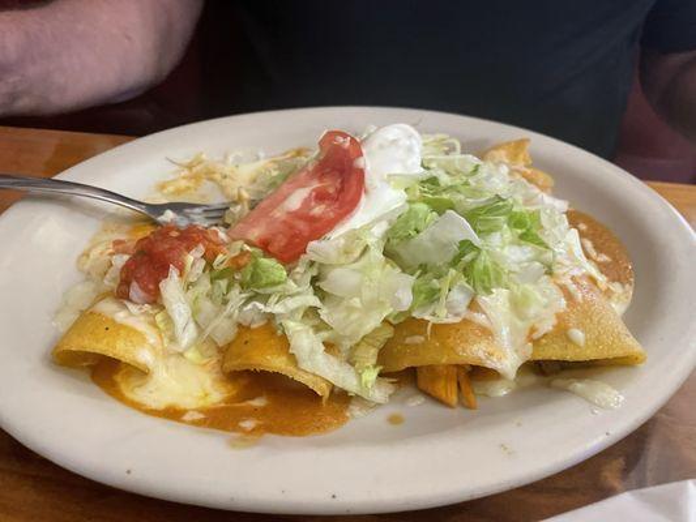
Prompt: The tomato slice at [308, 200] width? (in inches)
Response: About 1.1 inches.

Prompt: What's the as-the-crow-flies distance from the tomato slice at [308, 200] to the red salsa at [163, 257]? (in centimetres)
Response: About 6.7 centimetres.

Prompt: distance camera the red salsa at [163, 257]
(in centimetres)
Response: About 50.2 centimetres.

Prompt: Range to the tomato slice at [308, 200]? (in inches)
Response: About 20.8 inches.

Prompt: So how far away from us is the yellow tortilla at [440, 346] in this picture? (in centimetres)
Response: About 46.7 centimetres.

